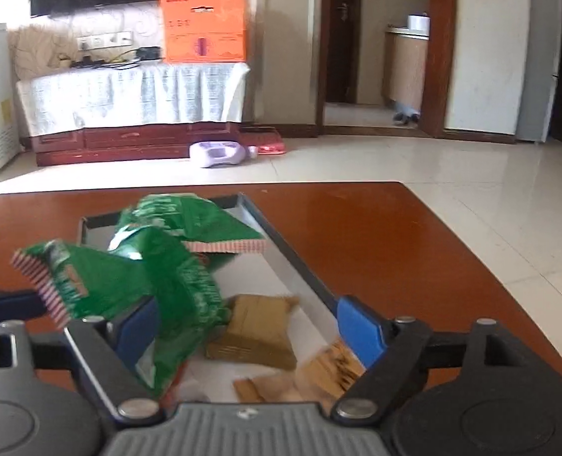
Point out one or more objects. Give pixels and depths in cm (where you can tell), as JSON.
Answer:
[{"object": "grey tray", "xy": [291, 257]}, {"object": "TV stand", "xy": [132, 103], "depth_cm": 181.1}, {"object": "red-brown table", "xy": [417, 253], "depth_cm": 42.1}, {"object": "orange box", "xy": [203, 23], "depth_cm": 165.5}, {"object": "purple bottle", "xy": [218, 153], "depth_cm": 187.8}]

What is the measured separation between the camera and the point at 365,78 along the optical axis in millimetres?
3800

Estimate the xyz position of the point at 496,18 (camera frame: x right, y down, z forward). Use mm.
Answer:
(1878, -1730, 2393)

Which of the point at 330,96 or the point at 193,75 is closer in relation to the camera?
the point at 193,75

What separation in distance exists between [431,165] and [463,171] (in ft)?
0.758

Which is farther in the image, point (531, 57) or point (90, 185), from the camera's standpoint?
point (531, 57)

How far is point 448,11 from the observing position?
230.2 cm

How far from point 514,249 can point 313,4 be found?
1858 millimetres

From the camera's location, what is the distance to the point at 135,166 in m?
1.913

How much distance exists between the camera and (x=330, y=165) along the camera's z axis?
6.725ft

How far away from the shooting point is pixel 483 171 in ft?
7.283

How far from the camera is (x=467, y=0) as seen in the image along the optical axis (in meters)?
2.285

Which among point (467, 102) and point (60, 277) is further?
point (467, 102)

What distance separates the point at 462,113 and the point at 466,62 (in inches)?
17.16

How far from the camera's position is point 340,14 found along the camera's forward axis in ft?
11.258

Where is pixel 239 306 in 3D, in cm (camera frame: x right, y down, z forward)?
(-3.2, 6.2, 28.8)

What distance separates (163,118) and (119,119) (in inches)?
10.01

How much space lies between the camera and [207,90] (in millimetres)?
1831
